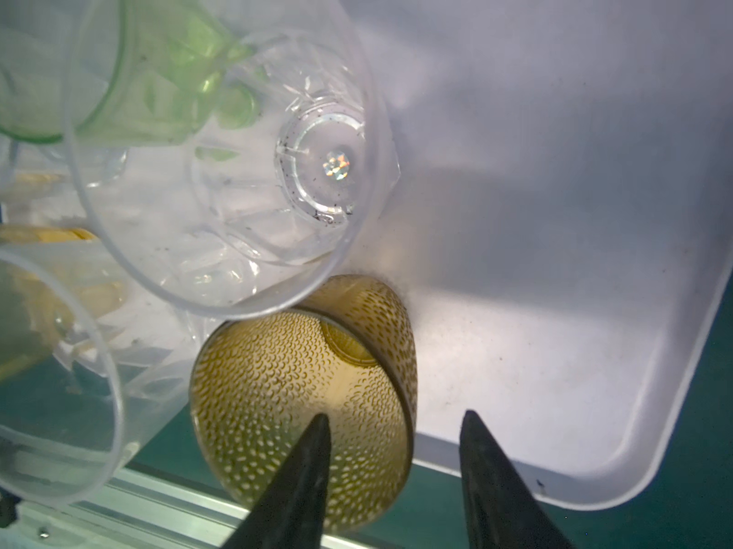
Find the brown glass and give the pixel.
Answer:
(290, 395)

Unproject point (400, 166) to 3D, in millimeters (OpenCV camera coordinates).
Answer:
(17, -49, 148)

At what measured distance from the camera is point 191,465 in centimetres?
23.1

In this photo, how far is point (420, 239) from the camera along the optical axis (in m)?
0.15

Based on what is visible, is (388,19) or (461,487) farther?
(461,487)

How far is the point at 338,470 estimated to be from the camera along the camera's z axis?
12.3 centimetres

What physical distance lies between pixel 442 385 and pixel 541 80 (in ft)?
0.48

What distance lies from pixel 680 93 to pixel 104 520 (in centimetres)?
43.9

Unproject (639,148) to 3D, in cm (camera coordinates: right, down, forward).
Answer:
(11.8, -5.0, 12.2)

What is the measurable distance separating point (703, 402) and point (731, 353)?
25 mm

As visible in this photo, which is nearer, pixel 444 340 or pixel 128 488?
pixel 444 340

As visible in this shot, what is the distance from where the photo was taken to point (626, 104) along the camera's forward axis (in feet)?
0.39

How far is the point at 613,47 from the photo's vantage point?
0.12 m

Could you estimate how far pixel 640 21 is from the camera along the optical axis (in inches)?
4.44

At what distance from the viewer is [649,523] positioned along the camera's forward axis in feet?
0.52

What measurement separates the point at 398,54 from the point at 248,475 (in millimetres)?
169

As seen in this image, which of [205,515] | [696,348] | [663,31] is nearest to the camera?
[663,31]

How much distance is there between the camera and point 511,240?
14.4 cm
